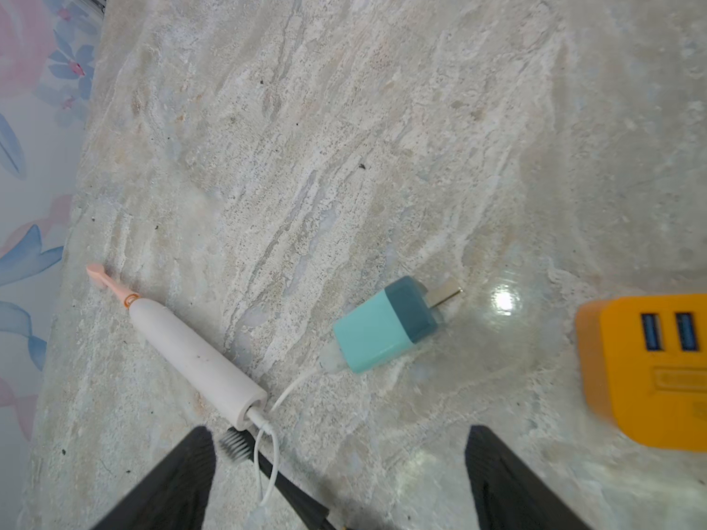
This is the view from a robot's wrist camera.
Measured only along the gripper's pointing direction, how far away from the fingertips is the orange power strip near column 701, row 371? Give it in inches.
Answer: 0.7 in.
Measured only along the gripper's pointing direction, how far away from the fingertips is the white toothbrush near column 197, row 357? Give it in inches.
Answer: 3.7 in.
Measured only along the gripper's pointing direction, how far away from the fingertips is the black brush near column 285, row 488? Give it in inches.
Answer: 1.6 in.
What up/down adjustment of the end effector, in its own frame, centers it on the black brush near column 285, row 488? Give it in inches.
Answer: Down: 3.7 in.
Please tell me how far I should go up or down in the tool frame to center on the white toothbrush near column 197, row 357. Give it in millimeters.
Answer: Down: 54 mm.
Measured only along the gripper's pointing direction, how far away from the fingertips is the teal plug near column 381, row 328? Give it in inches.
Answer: 2.1 in.
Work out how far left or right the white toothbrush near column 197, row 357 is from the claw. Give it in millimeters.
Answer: Left: 97 mm.
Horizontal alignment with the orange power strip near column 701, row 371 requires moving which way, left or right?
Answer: Right.
